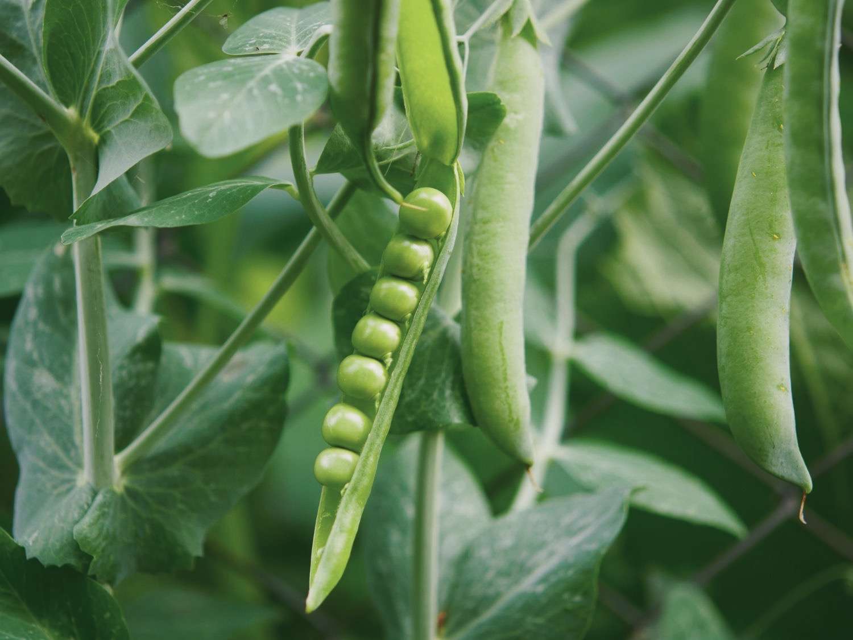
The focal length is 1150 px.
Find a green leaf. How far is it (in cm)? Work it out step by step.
Position in the image: (183, 206)
Edges: (62, 235), (289, 182)
Apparent span = sqrt((289 - 62)^2 + (235 - 182)^2) = 233 px
Physical span: about 4.7 cm
Distance from the camera = focal length * physical span / apparent span = 1150 * 4.7 / 233 = 23.2 cm
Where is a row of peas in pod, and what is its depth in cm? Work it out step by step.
Position in the image: (380, 333)
Edges: (327, 486), (434, 189)
Apparent span = sqrt((434 - 327)^2 + (486 - 189)^2) = 316 px
Physical span: about 6.2 cm
Distance from the camera = focal length * physical span / apparent span = 1150 * 6.2 / 316 = 22.6 cm
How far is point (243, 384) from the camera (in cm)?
30.5
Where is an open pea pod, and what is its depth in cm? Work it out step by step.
Position in the image: (377, 406)
Edges: (309, 611), (448, 167)
Apparent span = sqrt((448 - 309)^2 + (611 - 167)^2) = 465 px
Physical span: about 8.9 cm
Distance from the camera = focal length * physical span / apparent span = 1150 * 8.9 / 465 = 22.0 cm
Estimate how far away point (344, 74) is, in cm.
20.0
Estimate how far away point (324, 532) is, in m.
0.219
